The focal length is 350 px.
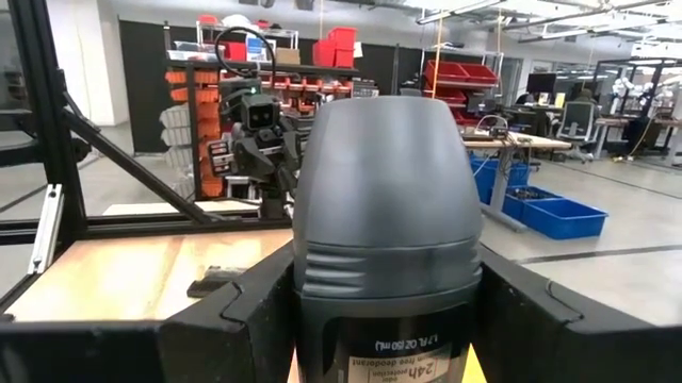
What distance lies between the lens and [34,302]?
0.470m

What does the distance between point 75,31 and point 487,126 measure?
4.489 meters

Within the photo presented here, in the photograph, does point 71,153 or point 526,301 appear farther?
point 71,153

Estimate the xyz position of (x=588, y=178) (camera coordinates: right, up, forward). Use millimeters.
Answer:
(3125, 178, 4297)

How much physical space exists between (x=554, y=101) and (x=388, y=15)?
8.070 ft

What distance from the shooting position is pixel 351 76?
226.9 cm

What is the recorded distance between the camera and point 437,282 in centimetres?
7.0

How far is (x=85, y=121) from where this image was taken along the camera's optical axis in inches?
23.49

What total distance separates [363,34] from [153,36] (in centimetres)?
266.3

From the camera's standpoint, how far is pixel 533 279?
74 mm

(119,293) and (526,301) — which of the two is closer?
(526,301)

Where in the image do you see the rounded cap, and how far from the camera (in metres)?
[385, 138], 0.076 metres

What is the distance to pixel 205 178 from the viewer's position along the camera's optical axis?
99.11 inches

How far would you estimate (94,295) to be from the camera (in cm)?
49.2

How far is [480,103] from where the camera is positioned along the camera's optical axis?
3.869 meters

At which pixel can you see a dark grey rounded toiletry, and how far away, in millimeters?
(385, 169), 73 millimeters

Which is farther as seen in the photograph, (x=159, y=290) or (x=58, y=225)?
(x=58, y=225)

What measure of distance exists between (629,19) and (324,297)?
649.9 centimetres

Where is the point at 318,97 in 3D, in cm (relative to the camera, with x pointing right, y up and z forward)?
(-16.3, 64.0, 230.6)
